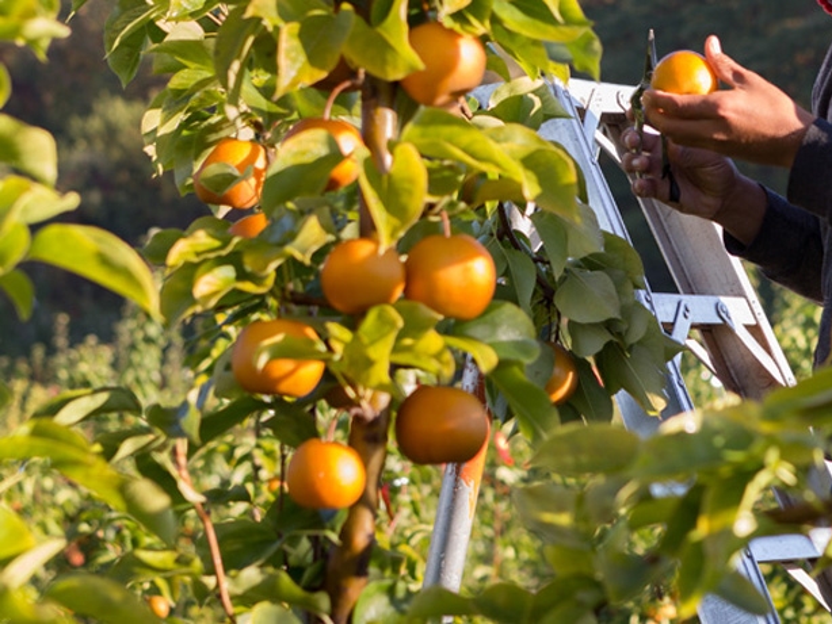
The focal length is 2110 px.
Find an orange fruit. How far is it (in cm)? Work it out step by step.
Pixel: (275, 367)
Edges: (235, 344), (319, 379)
Apparent size = sqrt((319 - 235)^2 + (379 - 344)^2) = 91 px
Actual size: about 6.9 cm
Distance from the camera = focal length * actual size / apparent size = 2110 * 6.9 / 91 = 160.0 cm
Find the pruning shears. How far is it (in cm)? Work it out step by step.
Pixel: (641, 117)
Edges: (649, 29), (672, 202)
Apparent size = sqrt((672 - 649)^2 + (202 - 29)^2) = 175 px
Actual size: about 19.9 cm
Distance from the camera = focal length * actual size / apparent size = 2110 * 19.9 / 175 = 239.9 cm
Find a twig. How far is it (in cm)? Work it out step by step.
Pixel: (206, 525)
Edges: (176, 441), (233, 620)
Apparent size = sqrt((233 - 176)^2 + (620 - 441)^2) = 188 px
Actual size: about 14.6 cm
Distance from the camera = focal length * actual size / apparent size = 2110 * 14.6 / 188 = 163.9 cm
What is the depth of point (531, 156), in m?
1.690
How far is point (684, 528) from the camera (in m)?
1.369
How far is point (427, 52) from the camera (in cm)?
167.6
